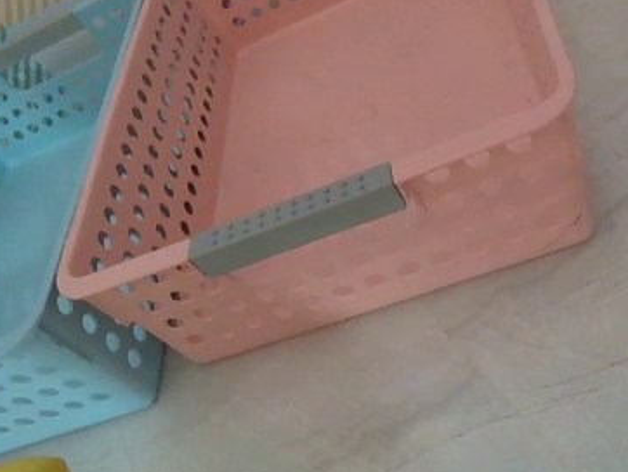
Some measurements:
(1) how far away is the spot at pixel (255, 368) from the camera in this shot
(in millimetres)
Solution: Roughly 315 millimetres.
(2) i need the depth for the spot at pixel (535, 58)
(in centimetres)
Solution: Roughly 30.4 centimetres.
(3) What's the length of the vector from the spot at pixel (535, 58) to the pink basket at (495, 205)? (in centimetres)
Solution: Roughly 10.2 centimetres.
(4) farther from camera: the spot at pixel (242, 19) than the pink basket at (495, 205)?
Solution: Yep.
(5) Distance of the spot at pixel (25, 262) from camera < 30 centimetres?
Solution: Nope.
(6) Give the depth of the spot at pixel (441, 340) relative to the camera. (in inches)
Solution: Roughly 10.7 inches.
